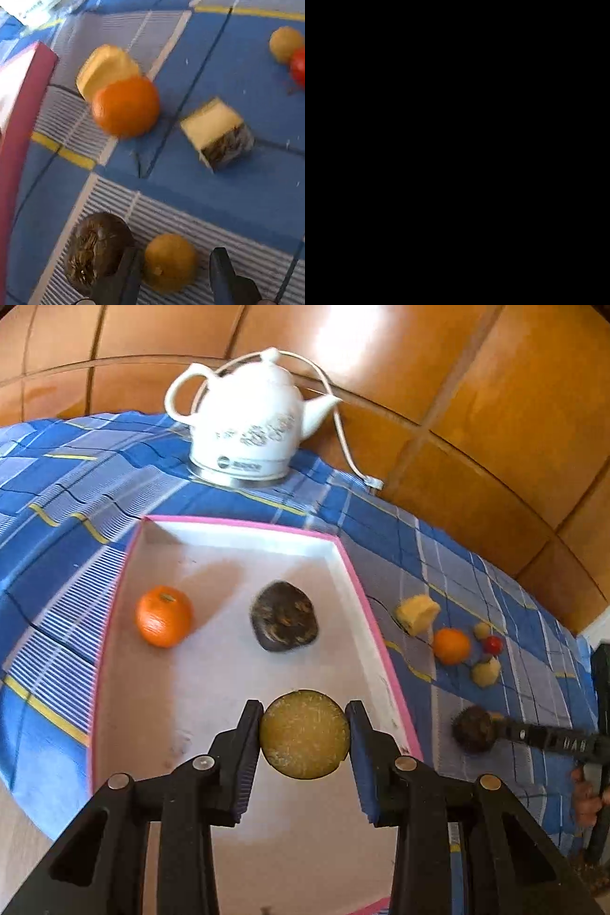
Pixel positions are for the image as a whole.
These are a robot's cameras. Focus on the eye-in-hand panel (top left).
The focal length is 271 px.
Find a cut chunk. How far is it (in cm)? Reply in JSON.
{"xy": [218, 133], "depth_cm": 11.9}
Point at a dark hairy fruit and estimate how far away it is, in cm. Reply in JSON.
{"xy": [97, 250], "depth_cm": 11.8}
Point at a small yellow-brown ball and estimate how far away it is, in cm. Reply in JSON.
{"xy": [171, 262], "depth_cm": 11.4}
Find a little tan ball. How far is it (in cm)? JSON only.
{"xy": [286, 44], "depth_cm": 13.7}
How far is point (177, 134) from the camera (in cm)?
16.1
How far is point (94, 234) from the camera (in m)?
0.122
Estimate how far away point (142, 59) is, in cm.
19.9
